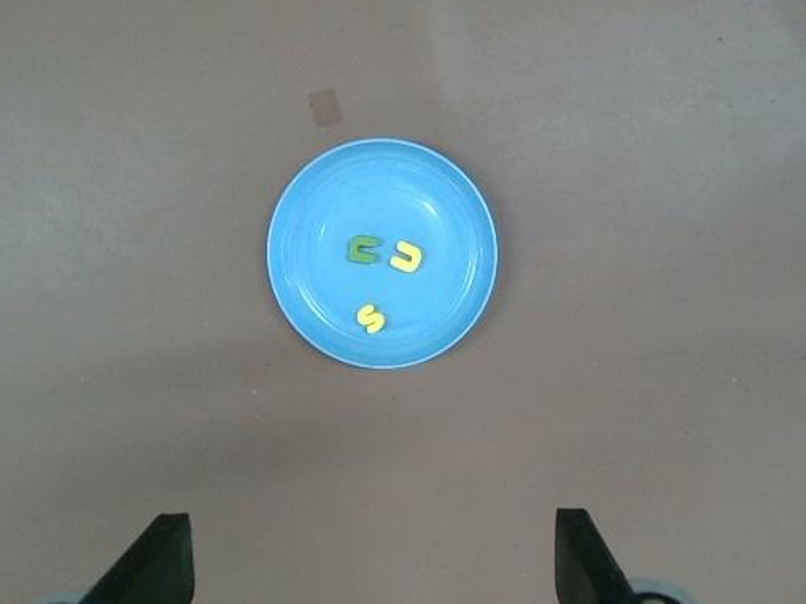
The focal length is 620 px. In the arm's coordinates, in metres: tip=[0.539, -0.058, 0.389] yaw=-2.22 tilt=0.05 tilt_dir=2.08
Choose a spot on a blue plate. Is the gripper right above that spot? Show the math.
Blue plate: at (391, 191)
Where the gripper would land: (415, 302)
Gap right in the image ≈ -0.018 m
Gap up in the image ≈ 0.098 m
Image right, in the arm's axes = (cos(yaw), sin(yaw)) = (cos(-2.22), sin(-2.22)) = (-0.605, -0.797)
Image up, in the arm's axes = (-sin(yaw), cos(yaw)) = (0.797, -0.605)
Move = gap right × image right + gap up × image up = -0.018 × (-0.605, -0.797) + 0.098 × (0.797, -0.605) = (0.089, -0.045) m
New position = tip + move = (0.539, -0.058) + (0.089, -0.045) = (0.628, -0.103) m
Distance to move = √(0.089² + (-0.045)²) = 0.100 m
Lined up (within 0.02 m)? 0.100 ≥ 0.02, so no
